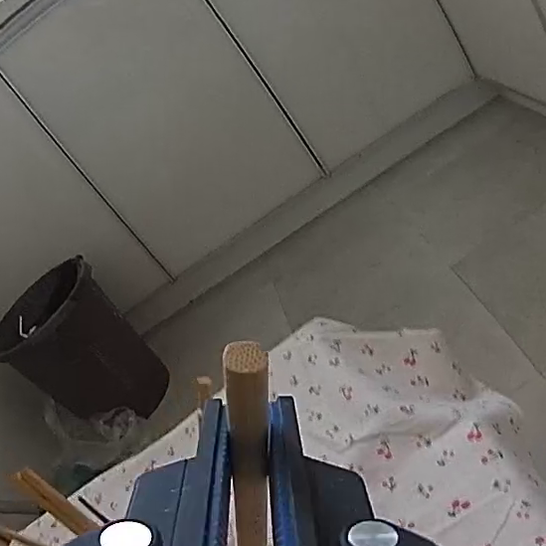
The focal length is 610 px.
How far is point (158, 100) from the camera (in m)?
1.18
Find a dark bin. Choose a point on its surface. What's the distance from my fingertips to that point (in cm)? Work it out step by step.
Where the fingertips would meet: pixel (255, 438), depth ≈ 12.9 cm
Dark bin: pixel (64, 332), depth ≈ 106.1 cm
Ahead = object depth − fingertip depth = 106.1 − 12.9 = 93.2 cm
Right of the fingertips ≈ -33.4 cm
Down from the fingertips ≈ 7.7 cm
Straight-line distance = √(ahead² + right² + down²) = √(93.2² + (-33.4)² + 7.7²) = 99.3 cm
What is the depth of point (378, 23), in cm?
116.9
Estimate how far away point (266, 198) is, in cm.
132.2
